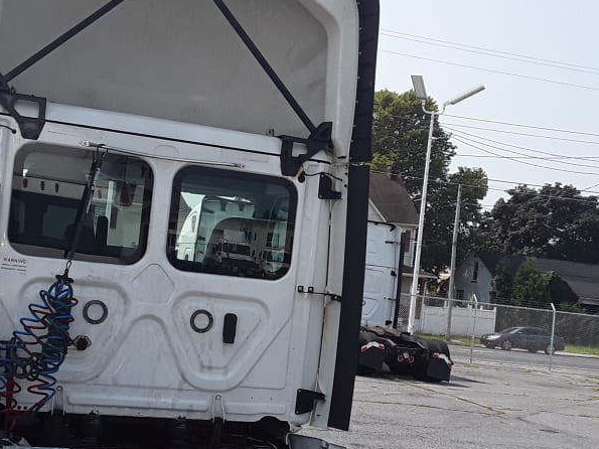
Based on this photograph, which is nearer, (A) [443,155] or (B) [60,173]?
(B) [60,173]

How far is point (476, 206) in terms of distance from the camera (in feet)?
232

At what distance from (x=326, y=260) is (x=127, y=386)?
1268 mm

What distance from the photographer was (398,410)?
15056 millimetres

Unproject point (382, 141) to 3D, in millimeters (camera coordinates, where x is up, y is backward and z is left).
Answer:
(5848, -68555, -5823)

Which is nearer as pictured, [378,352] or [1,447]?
[1,447]

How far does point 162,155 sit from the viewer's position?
491cm

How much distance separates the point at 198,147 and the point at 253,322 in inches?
38.4

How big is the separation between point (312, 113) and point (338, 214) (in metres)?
0.64

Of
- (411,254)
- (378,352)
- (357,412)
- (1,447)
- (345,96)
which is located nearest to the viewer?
(1,447)

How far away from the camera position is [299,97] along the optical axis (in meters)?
5.53

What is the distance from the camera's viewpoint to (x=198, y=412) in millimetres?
4972

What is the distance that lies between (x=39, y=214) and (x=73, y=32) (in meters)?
0.97

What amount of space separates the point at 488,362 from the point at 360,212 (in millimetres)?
27238

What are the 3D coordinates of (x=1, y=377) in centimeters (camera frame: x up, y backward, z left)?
(-74, -455, 145)

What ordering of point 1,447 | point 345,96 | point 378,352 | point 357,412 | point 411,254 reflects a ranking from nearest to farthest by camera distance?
point 1,447 < point 345,96 < point 357,412 < point 378,352 < point 411,254

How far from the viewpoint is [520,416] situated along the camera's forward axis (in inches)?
642

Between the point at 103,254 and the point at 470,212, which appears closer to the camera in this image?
the point at 103,254

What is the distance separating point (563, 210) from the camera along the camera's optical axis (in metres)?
80.3

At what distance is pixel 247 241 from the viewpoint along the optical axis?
5.13 metres

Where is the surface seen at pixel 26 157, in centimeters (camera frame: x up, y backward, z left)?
(33, -469, 135)

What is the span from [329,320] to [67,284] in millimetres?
1438

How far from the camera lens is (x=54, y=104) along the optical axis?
4.71 metres
